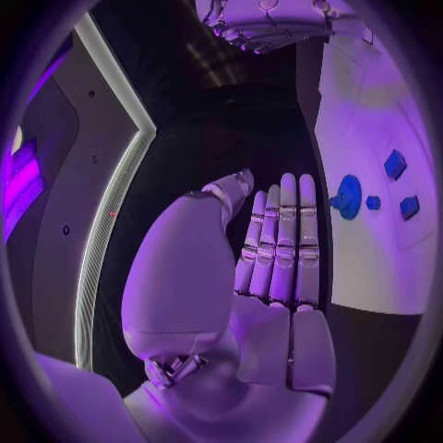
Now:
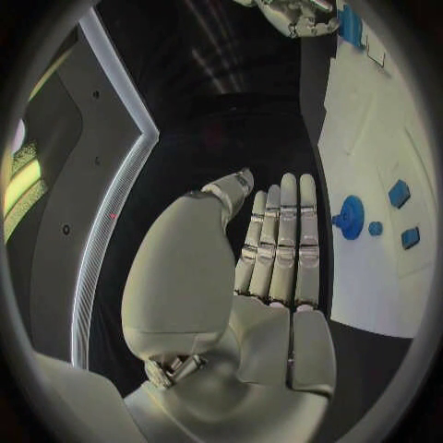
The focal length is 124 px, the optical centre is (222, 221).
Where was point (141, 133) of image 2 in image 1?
[138, 129]
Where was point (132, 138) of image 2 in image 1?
[129, 135]
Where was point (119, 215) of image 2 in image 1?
[118, 213]
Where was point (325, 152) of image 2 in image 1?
[321, 137]
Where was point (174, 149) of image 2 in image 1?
[172, 144]
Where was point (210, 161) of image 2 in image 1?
[208, 154]
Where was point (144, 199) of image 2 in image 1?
[143, 195]
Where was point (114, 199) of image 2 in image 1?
[113, 197]
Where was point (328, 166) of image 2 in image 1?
[324, 150]
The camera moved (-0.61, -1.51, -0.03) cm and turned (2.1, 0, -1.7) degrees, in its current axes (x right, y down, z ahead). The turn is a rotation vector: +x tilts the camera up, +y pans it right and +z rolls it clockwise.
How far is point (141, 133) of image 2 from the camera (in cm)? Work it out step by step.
Same point in image 1: (138, 129)
Lens distortion: too large to triangulate
Depth by eye ≈ 122.0 cm
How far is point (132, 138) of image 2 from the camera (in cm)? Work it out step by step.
Same point in image 1: (129, 135)
Lens distortion: too large to triangulate
Depth by eye ≈ 114.1 cm
